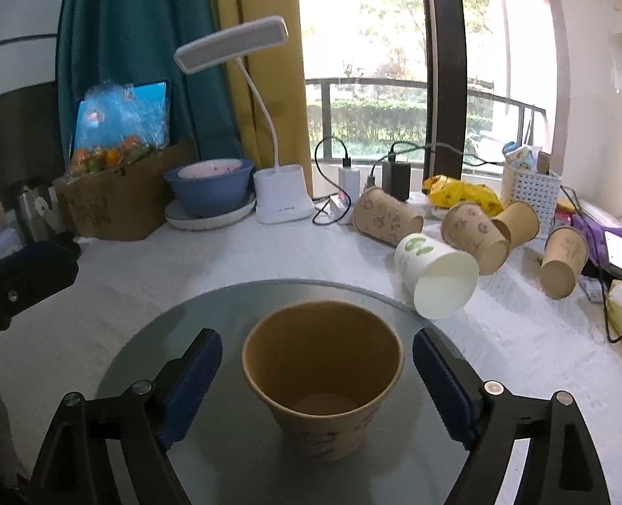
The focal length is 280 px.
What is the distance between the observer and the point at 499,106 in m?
1.576

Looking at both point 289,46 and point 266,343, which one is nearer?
point 266,343

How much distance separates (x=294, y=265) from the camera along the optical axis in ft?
1.130

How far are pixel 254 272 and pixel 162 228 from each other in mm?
252

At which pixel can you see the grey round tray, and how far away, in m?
(213, 316), 0.259 m

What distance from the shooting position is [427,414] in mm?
157

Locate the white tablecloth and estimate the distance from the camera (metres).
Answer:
(142, 271), 0.336 metres

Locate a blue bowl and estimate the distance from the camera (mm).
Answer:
(209, 186), 412 mm

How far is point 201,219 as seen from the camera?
0.434m

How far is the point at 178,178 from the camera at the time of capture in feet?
1.380

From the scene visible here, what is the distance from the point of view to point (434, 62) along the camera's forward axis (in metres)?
0.422

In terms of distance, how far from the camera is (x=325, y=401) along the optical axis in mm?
174

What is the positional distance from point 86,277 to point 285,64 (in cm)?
46.7

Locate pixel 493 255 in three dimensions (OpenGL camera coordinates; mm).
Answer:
(217, -3, -278)

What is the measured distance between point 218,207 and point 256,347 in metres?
0.366

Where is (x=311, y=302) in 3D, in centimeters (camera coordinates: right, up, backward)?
(0.0, -2.7, -14.6)

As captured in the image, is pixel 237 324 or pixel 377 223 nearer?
pixel 237 324

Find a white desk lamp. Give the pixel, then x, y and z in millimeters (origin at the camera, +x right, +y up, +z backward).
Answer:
(282, 194), at (-50, 102, -478)

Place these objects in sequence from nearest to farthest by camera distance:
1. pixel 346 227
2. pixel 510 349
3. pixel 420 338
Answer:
pixel 420 338
pixel 510 349
pixel 346 227

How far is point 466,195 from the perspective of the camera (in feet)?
1.306

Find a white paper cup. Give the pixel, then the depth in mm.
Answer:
[438, 273], 224 mm

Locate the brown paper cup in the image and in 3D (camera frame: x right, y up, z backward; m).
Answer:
(324, 376), at (0.008, -0.081, -0.168)

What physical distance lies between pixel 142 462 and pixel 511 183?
1.701 feet
